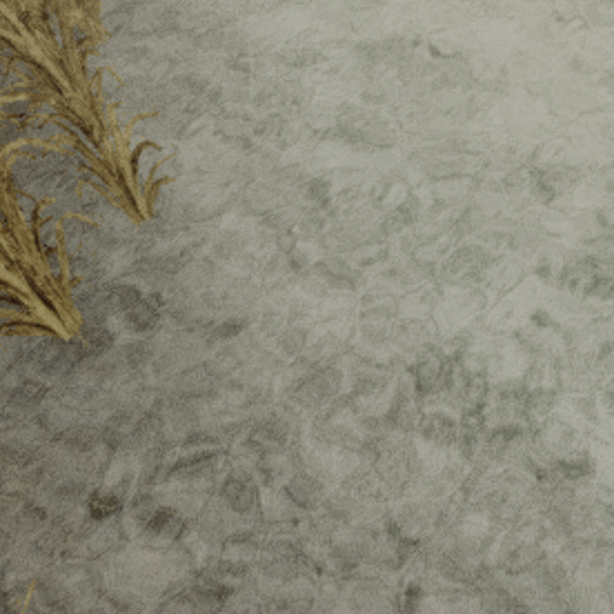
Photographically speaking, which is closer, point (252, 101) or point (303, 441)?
point (303, 441)

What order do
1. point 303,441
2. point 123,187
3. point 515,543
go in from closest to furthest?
point 515,543 < point 303,441 < point 123,187

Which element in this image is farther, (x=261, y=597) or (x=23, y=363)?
(x=23, y=363)

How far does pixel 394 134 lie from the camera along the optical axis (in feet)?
18.1

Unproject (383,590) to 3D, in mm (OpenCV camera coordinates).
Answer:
(418, 1430, 3728)

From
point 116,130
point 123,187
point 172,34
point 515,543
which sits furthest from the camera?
point 172,34

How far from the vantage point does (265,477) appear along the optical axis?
419 centimetres

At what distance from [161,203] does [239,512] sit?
8.05 ft

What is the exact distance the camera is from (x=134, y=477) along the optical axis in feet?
14.3

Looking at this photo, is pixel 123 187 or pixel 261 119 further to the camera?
pixel 261 119

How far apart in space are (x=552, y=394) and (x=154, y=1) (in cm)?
537

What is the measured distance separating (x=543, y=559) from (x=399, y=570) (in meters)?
0.75

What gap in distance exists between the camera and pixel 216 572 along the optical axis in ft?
13.0

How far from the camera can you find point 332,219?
5141 millimetres

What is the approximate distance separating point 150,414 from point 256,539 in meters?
1.04

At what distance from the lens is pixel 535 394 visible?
13.5 ft

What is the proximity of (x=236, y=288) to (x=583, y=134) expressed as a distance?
9.43ft

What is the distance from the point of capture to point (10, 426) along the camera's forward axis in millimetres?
4681

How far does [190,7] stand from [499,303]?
4.36 meters

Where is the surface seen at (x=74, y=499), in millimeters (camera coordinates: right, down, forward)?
(-1235, 1045, 4344)

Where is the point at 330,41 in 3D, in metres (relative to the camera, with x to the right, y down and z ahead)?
(0.23, -2.40, 6.29)

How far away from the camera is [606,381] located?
4078 mm

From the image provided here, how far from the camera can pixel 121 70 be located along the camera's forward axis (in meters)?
6.47
